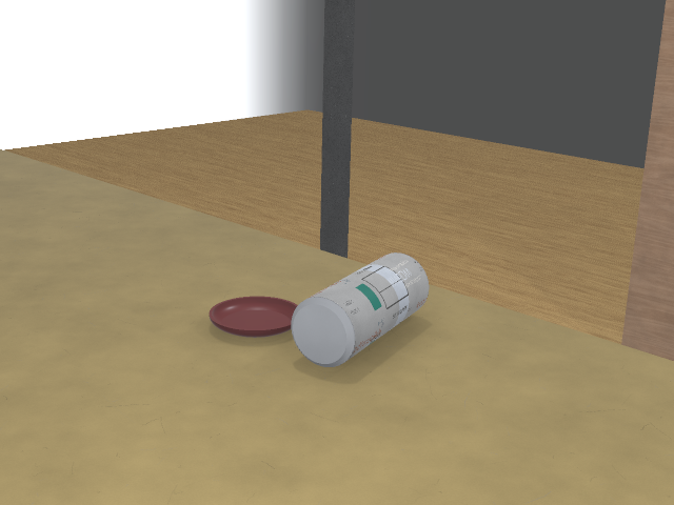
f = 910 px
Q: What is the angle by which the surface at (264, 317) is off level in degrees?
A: approximately 0 degrees
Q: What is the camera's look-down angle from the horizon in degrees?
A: approximately 18 degrees
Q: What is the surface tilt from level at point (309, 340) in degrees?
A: approximately 90 degrees
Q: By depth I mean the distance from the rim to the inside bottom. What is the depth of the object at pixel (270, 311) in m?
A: approximately 0.009 m
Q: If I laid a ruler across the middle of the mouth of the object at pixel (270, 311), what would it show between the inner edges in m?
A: approximately 0.070 m
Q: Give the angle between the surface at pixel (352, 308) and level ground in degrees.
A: approximately 44 degrees
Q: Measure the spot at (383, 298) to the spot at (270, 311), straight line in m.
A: approximately 0.117 m
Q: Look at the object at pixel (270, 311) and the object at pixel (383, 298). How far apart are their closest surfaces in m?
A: approximately 0.022 m
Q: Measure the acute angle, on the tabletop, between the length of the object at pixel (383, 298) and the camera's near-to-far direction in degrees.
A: approximately 30 degrees
